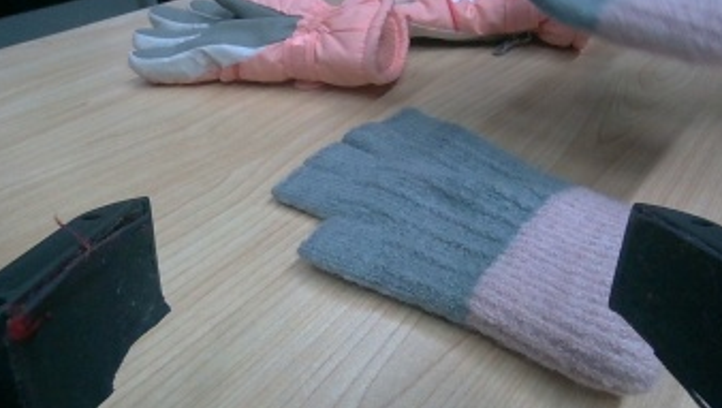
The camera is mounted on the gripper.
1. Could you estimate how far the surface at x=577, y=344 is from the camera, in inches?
5.2 in
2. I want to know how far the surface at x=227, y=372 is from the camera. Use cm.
14.4 cm
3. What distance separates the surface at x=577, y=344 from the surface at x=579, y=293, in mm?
17 mm
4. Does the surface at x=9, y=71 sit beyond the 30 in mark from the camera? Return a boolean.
false
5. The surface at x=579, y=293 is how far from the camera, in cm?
14.1 cm
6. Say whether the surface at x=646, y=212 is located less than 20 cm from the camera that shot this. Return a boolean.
true
